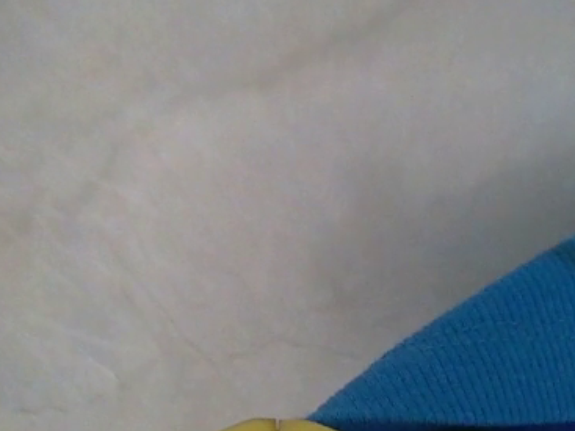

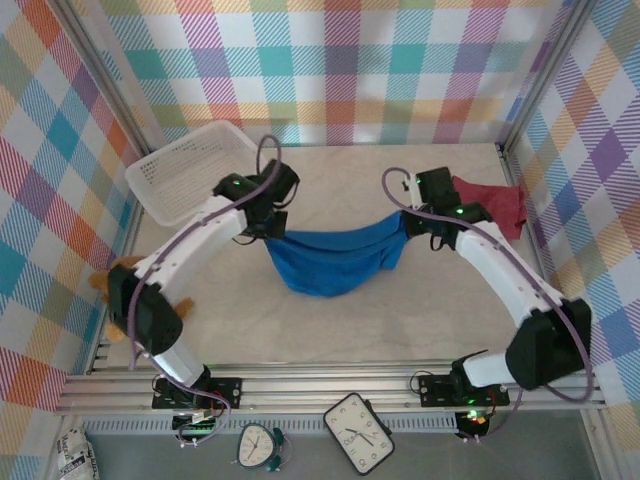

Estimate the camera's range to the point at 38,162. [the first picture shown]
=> ~29.3 centimeters
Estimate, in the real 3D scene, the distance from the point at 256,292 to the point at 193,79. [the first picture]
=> ~10.2 centimeters
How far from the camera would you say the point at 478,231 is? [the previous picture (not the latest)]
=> ~26.8 centimeters
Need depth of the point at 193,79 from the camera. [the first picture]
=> ~28.1 centimeters
